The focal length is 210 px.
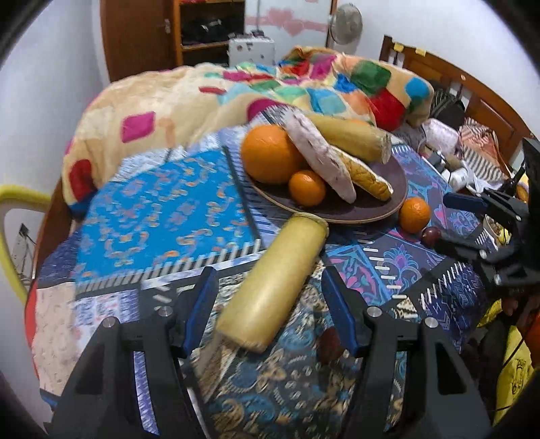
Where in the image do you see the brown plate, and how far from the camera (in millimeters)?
(388,209), 174 millimeters

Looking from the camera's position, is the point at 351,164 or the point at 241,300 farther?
the point at 351,164

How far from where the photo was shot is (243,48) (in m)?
1.187

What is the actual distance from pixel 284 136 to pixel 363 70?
0.683 metres

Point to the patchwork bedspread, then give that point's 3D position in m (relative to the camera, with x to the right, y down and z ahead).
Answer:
[161,216], at (-0.112, -0.002, 0.192)

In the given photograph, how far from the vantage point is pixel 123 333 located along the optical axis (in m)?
0.057

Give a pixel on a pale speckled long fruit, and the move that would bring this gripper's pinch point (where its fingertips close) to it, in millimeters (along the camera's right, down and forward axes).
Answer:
(320, 159), offset (39, -80, 23)

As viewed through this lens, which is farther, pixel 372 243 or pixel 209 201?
pixel 209 201

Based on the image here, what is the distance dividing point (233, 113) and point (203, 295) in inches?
15.82

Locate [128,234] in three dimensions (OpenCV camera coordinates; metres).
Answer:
(-0.146, 0.018, 0.176)

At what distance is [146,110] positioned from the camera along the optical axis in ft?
1.316

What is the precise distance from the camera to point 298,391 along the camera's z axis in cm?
9.9

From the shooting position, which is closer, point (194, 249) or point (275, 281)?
point (275, 281)

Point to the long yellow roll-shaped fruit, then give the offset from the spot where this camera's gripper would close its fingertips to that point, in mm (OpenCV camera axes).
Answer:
(273, 287), offset (2, 7, -10)

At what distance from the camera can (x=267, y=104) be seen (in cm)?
39.4

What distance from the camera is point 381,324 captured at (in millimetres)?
65

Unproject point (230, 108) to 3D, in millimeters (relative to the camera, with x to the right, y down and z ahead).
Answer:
(-87, -235, 397)

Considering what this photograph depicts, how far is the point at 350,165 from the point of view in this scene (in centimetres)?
17.9

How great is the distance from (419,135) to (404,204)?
28.02 inches

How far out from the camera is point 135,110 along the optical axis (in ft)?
1.302

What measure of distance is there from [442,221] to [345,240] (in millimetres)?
154
